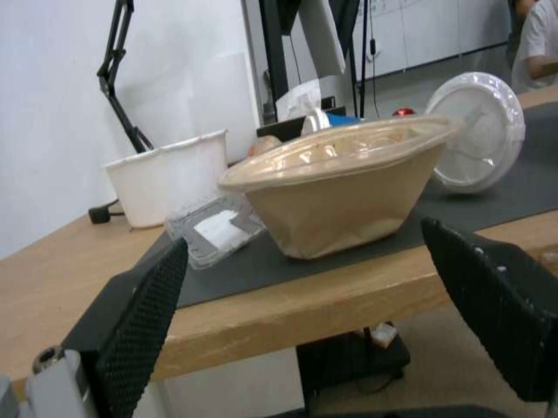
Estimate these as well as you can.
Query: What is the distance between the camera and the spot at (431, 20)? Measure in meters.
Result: 2.434m
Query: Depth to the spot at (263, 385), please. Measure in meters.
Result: 0.997m
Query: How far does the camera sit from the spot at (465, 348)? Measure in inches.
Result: 45.3in
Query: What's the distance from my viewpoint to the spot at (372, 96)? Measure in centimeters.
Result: 284.7cm
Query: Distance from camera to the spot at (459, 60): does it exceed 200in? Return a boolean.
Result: false
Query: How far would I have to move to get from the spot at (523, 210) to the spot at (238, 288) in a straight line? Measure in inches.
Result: 9.3in
